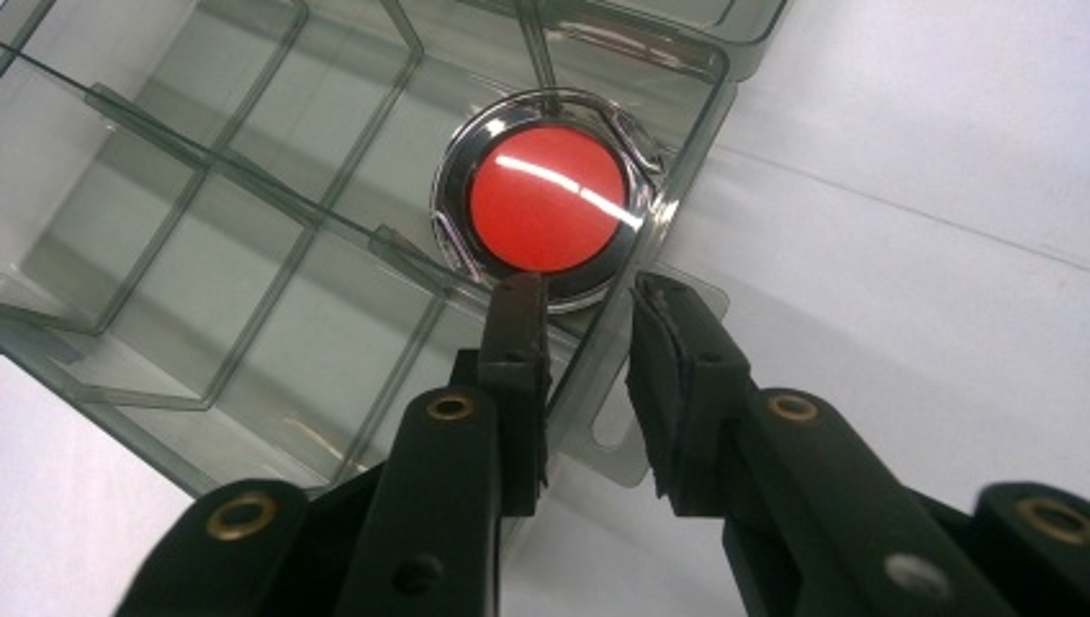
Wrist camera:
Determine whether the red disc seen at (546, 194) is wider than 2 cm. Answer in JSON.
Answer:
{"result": true}
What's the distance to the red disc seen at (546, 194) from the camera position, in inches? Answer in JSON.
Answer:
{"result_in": 5.6}
